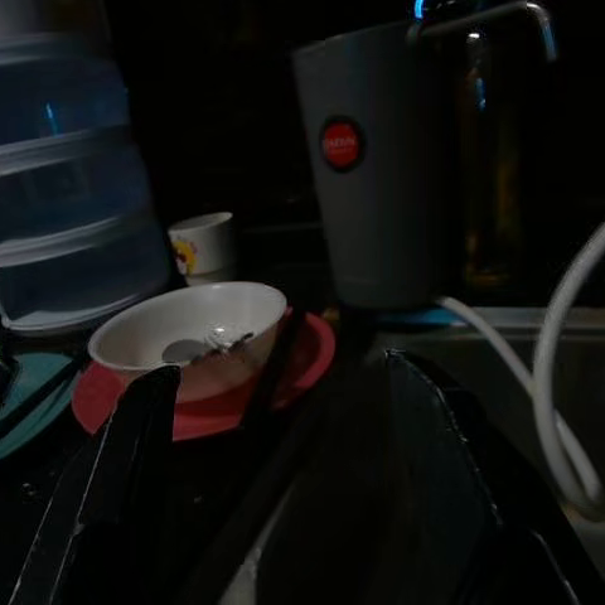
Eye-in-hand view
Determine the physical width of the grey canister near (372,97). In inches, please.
Around 4.3in
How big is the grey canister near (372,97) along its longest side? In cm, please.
Around 23.2cm
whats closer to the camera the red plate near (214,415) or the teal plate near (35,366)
The red plate
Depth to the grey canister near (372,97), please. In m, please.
Around 0.404m
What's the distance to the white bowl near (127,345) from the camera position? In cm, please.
Around 41.1cm
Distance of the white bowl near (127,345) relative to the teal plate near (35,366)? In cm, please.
Around 12.0cm
